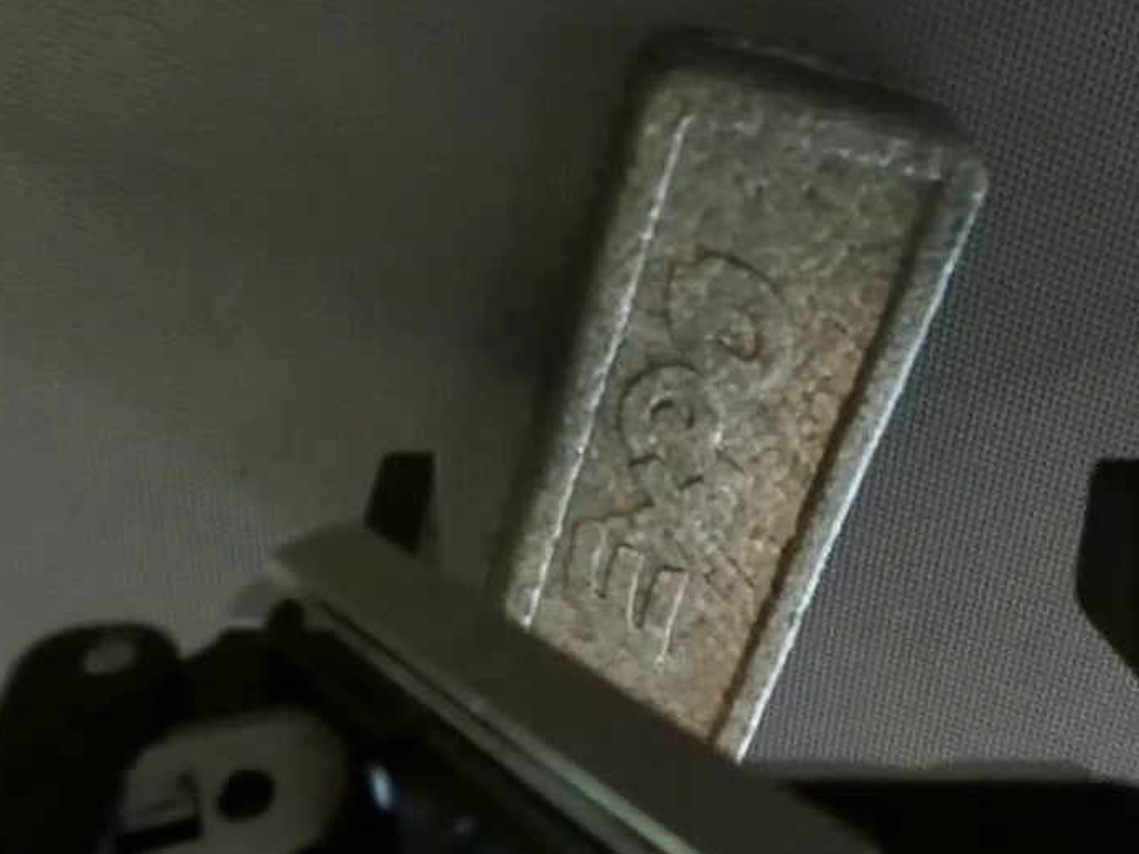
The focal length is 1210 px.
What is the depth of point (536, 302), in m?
0.209
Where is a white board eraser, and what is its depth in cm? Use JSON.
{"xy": [739, 356], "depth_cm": 17.7}
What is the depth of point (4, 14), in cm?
18.8
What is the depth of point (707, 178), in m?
0.165
